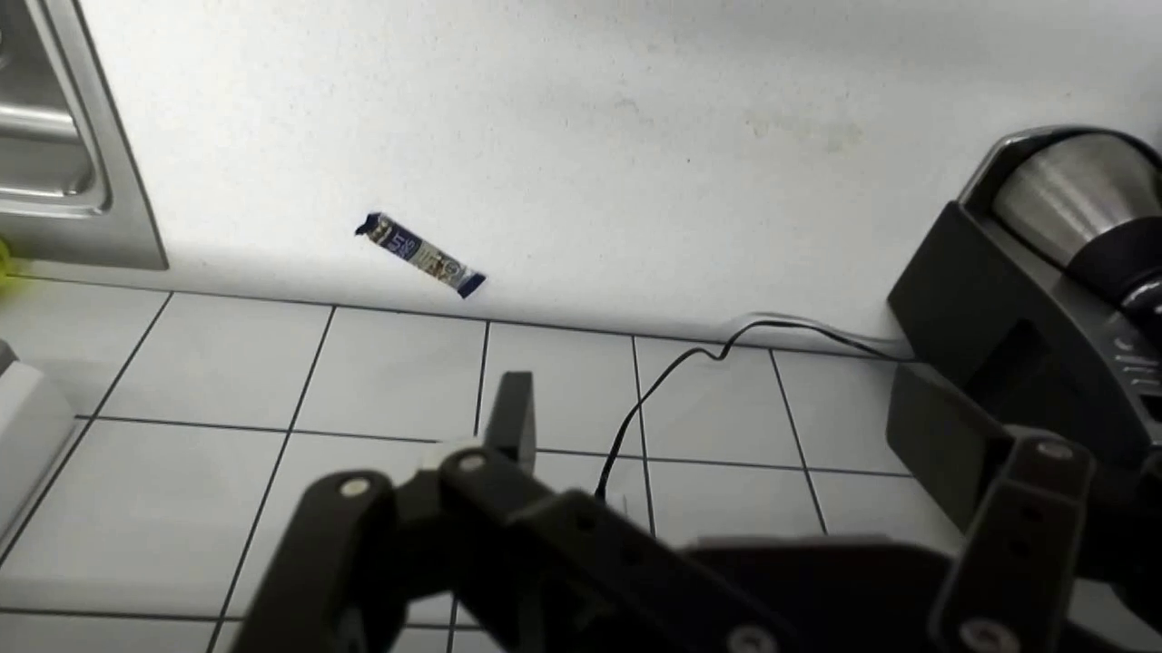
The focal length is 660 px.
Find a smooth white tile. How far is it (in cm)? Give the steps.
Location: (389, 375)
Opposite edges: (314, 368), (479, 383)
Size in pixels = sqrt((479 - 314)^2 + (383 - 368)^2) = 166 px
True size ≈ 19.8 cm
Distance from the camera = focal length * true size / size in pixels = 660 * 19.8 / 166 = 78.7 cm
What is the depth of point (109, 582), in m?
0.59
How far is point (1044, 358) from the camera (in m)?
0.64
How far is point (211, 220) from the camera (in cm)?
78.2
